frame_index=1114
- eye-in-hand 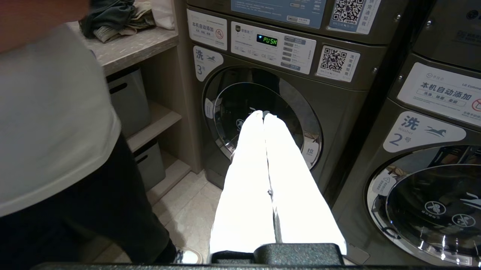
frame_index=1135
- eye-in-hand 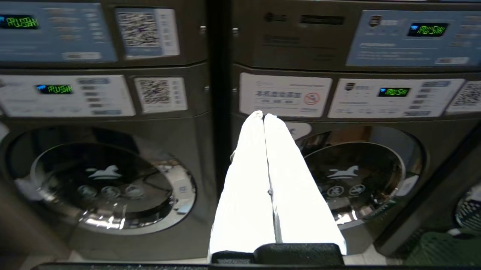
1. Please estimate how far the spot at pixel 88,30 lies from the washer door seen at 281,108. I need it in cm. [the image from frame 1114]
Approximately 76.3 cm.
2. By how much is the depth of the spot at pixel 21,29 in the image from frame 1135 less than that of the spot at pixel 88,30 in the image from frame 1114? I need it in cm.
45.5 cm.
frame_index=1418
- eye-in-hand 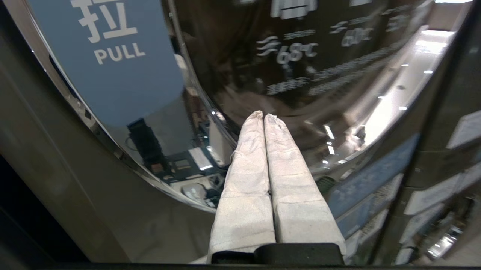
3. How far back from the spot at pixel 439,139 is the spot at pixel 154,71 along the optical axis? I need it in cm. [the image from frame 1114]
Approximately 57.9 cm.
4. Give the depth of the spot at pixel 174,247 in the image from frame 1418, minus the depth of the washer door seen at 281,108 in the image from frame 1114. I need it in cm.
-60.5 cm.
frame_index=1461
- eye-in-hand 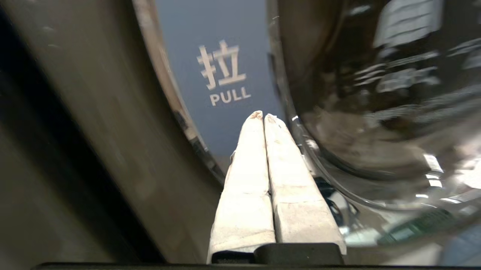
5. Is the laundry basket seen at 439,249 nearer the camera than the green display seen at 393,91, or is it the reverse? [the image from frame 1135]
The green display.
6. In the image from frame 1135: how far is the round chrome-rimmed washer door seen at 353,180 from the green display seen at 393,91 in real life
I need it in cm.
Approximately 35.4 cm.
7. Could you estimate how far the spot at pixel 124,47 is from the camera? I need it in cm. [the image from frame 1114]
Approximately 90.6 cm.
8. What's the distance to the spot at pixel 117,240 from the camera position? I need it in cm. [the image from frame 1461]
Approximately 25.0 cm.
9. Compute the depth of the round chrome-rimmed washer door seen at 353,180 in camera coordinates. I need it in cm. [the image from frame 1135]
Approximately 80.4 cm.
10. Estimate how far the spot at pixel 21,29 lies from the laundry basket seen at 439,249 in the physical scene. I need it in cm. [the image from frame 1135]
Approximately 157.0 cm.
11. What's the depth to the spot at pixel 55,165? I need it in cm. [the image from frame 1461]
Approximately 20.6 cm.
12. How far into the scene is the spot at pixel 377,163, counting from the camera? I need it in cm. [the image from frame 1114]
Approximately 80.8 cm.
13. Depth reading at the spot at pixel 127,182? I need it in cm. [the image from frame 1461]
Approximately 20.5 cm.
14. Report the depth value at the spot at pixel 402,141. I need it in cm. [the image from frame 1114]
Approximately 71.9 cm.
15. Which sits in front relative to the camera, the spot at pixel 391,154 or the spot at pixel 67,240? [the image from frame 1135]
The spot at pixel 391,154.
